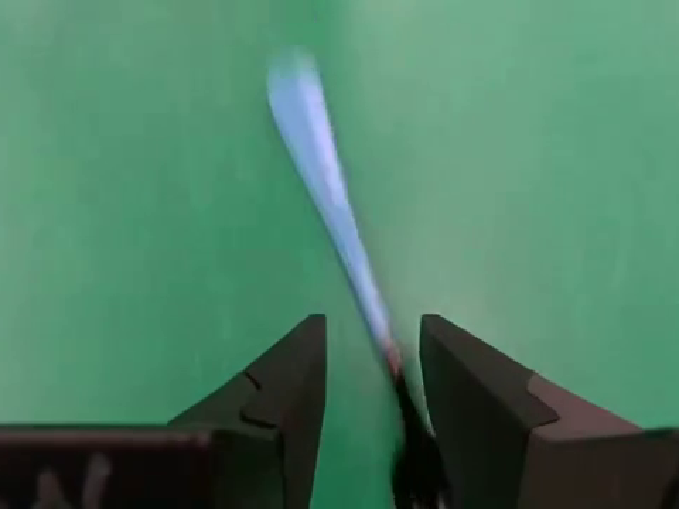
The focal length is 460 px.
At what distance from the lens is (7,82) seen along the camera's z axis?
0.168 meters

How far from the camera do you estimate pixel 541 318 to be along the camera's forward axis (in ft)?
0.436

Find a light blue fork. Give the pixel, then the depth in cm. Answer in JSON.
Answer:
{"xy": [326, 184], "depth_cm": 14.8}

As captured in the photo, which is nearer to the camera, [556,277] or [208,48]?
[556,277]

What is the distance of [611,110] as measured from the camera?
0.158 m

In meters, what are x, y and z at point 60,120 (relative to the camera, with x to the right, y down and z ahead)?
(-0.100, -0.048, 0.161)

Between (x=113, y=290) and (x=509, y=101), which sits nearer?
(x=113, y=290)

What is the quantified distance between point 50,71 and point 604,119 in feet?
0.658

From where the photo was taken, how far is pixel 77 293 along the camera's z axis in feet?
0.453

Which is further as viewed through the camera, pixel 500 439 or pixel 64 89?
pixel 64 89

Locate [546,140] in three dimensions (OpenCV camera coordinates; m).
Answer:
(0.069, -0.038, 0.154)

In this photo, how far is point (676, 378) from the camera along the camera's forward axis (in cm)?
12.6

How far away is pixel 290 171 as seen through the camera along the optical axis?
0.497ft

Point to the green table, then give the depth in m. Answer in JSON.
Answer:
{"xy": [608, 156], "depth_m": 0.152}

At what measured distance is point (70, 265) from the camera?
0.464 feet

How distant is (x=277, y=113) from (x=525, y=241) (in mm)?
92

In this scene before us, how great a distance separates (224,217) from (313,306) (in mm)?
41

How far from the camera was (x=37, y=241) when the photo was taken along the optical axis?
145mm

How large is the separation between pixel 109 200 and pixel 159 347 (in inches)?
2.10
